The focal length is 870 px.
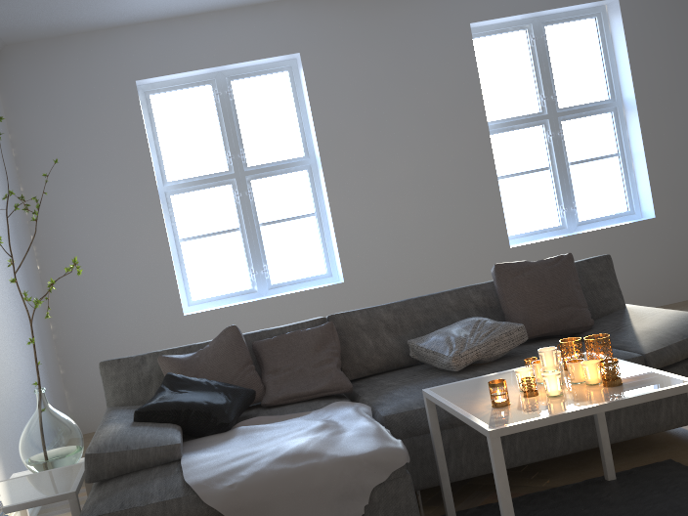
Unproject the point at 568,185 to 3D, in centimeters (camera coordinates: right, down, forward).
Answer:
(177, -57, 696)

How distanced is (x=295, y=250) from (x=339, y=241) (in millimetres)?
394

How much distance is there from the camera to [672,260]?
691cm

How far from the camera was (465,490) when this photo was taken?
11.6ft

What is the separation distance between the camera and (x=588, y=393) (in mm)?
2748

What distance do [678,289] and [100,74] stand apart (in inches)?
185

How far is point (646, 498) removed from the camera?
10.2 feet

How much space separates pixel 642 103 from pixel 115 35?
4004mm

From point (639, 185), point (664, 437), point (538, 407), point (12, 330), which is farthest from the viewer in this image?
point (639, 185)

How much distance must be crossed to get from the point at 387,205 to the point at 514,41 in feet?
5.60

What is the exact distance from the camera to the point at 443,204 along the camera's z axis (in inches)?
258

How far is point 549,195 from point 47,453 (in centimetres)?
464

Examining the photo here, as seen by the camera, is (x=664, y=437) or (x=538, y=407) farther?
(x=664, y=437)

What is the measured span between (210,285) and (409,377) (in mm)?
2984

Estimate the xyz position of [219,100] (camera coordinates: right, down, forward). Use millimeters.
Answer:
(-930, -1175, 6449)

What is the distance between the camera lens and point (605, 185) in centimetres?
707

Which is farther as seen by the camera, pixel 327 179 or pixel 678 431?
pixel 327 179

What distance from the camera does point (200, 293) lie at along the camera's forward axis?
650cm

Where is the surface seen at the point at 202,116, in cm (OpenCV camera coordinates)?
(-106, -106, 647)

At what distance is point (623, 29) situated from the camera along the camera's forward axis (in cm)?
680

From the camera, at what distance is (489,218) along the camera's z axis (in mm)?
6630

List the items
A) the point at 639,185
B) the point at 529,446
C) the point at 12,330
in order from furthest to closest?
the point at 639,185
the point at 12,330
the point at 529,446

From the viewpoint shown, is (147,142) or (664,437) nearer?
(664,437)
